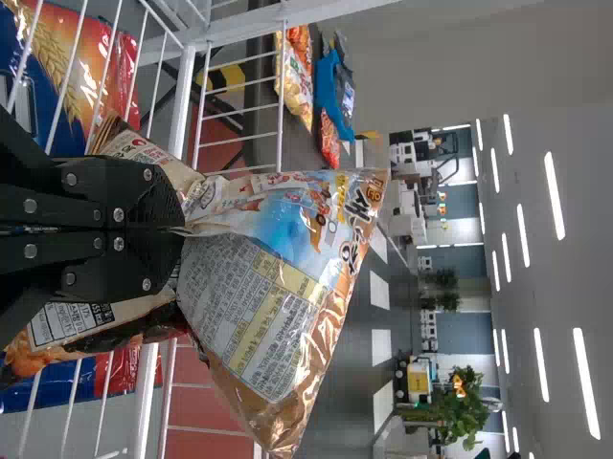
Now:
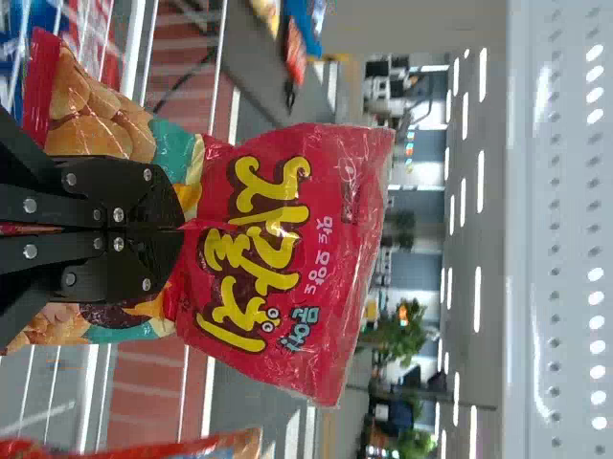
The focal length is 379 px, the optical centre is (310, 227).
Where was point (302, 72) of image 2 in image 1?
[337, 157]
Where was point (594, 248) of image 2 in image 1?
out of view
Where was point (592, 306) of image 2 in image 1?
out of view
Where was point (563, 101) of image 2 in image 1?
out of view
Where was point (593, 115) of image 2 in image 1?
out of view
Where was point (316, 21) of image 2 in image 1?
[347, 108]
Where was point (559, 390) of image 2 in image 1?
out of view
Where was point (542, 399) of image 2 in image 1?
out of view
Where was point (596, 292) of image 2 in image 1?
out of view
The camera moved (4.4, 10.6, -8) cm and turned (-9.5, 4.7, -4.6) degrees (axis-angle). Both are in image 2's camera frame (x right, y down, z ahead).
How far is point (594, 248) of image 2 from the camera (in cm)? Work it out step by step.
Match in image 1: out of view, so can't triangulate
Depth: about 24.7 cm
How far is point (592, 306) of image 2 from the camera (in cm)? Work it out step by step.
Match in image 1: out of view, so can't triangulate
Depth: about 24.2 cm
